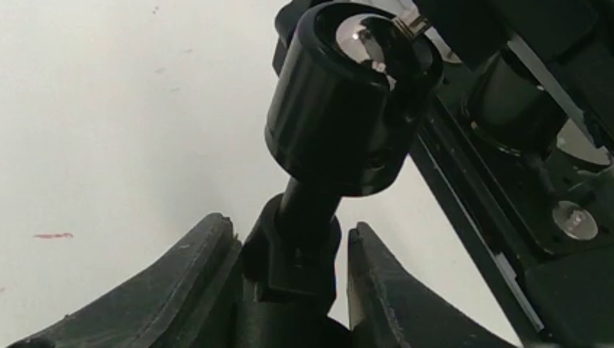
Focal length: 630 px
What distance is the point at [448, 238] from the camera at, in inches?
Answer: 14.1in.
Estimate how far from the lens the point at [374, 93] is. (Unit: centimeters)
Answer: 10.3cm.
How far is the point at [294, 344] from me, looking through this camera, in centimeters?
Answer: 11.6cm.
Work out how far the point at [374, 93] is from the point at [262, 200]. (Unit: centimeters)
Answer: 24.4cm.
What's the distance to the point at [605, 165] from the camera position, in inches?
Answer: 16.6in.
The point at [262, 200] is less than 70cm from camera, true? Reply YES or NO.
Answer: YES.
